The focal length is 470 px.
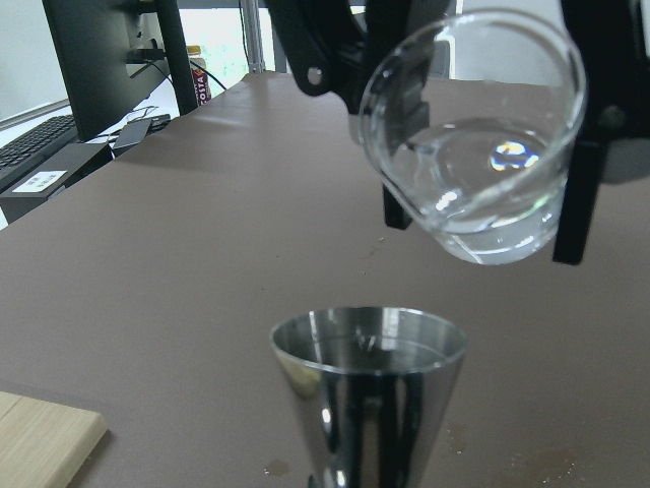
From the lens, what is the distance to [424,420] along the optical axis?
0.10 meters

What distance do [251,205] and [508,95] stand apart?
0.51 meters

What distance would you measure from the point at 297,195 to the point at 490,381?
0.35 metres

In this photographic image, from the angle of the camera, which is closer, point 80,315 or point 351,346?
point 351,346

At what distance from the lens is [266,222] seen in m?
0.56

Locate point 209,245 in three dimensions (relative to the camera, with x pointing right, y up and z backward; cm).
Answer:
(-12.8, 0.1, -52.1)

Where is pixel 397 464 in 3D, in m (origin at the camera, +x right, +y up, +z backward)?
(0.016, -0.049, -0.108)

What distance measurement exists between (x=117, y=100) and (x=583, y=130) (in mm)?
869

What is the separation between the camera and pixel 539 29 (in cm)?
9.8

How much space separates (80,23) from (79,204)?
292mm

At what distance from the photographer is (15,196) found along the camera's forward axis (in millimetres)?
728

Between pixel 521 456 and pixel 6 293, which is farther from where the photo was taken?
pixel 6 293

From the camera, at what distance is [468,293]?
435mm

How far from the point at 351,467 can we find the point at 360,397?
23 millimetres

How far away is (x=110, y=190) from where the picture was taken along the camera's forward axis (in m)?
0.65

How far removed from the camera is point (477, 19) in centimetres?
9.8

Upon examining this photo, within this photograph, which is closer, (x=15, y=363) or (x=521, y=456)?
(x=521, y=456)

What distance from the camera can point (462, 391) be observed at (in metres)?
0.34

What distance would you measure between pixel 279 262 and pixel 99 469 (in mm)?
246

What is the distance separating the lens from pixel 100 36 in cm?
75.7

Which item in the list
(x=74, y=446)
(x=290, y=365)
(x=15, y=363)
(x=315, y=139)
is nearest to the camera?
(x=290, y=365)

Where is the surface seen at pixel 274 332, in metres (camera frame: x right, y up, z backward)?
(-0.013, -0.021, -0.117)

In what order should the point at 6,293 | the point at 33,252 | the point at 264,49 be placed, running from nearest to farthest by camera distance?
the point at 6,293, the point at 33,252, the point at 264,49
